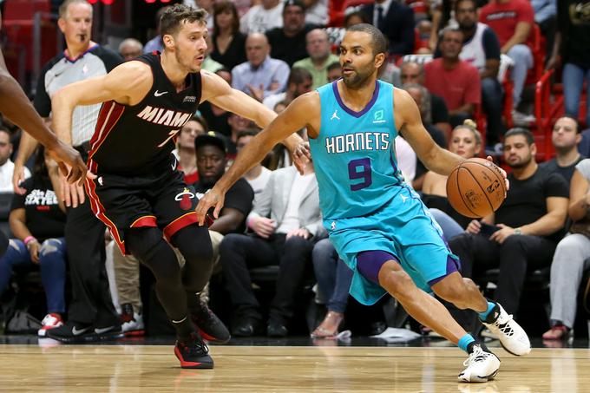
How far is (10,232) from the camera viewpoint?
1363 cm

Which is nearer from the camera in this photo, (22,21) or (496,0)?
(496,0)

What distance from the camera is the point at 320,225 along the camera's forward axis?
12545 millimetres

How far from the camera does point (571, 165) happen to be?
1295 cm

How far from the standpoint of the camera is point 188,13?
8702 mm

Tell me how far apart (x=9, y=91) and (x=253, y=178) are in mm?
7687

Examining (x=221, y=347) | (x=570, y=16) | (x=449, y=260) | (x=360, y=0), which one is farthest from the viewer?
(x=360, y=0)

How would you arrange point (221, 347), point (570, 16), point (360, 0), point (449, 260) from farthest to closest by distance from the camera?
point (360, 0)
point (570, 16)
point (221, 347)
point (449, 260)

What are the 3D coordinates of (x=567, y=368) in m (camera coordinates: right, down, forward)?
(1.43, 0.90, 8.46)

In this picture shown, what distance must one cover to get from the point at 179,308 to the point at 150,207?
59cm

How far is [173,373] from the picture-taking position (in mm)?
8345

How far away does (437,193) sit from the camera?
12639 millimetres

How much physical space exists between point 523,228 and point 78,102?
440 centimetres

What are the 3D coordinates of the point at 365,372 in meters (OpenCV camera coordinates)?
(0.36, 0.90, 8.29)

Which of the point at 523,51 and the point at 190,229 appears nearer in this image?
the point at 190,229

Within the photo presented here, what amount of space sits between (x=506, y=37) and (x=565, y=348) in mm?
7829

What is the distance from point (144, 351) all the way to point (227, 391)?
10.5 ft

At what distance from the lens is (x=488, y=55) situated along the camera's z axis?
16.5m

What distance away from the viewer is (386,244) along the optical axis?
26.5 ft

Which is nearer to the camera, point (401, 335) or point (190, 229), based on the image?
point (190, 229)

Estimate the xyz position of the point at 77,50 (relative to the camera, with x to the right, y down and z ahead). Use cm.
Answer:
(-159, -107, 1184)

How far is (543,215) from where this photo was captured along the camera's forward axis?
40.2 feet

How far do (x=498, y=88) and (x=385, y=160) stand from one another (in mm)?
8052
